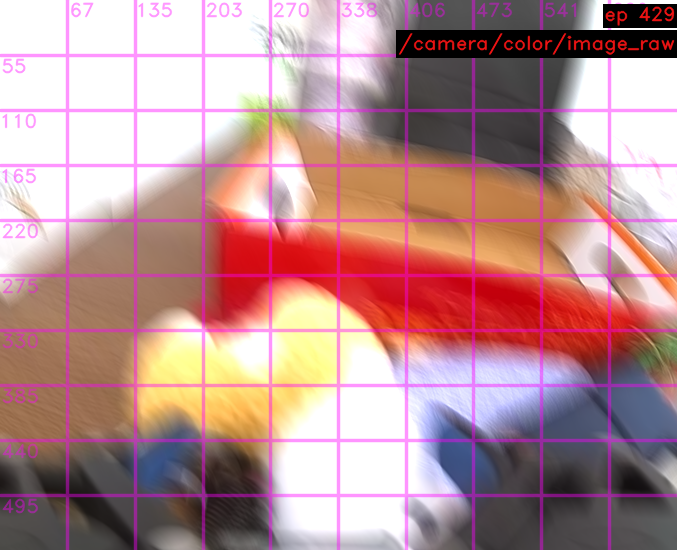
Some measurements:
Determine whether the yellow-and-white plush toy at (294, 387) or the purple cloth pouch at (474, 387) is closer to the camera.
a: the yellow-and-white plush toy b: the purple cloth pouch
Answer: a: the yellow-and-white plush toy
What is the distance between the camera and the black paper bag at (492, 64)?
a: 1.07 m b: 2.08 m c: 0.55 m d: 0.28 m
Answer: c: 0.55 m
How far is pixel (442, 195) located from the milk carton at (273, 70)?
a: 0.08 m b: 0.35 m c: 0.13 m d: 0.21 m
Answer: b: 0.35 m
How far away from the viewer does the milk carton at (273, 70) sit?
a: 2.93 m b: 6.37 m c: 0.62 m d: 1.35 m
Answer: c: 0.62 m
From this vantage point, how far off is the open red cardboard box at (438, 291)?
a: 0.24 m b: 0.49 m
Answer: a: 0.24 m
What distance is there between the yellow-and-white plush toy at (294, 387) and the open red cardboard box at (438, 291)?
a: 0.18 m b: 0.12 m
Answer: b: 0.12 m
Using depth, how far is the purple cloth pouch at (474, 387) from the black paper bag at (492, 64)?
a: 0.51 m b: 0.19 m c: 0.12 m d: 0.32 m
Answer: a: 0.51 m
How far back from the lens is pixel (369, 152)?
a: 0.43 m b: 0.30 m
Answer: a: 0.43 m
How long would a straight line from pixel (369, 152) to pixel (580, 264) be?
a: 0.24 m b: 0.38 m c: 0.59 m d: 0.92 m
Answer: a: 0.24 m
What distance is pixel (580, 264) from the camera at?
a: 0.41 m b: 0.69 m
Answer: a: 0.41 m
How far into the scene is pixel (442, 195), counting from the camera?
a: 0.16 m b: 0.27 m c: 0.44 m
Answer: c: 0.44 m
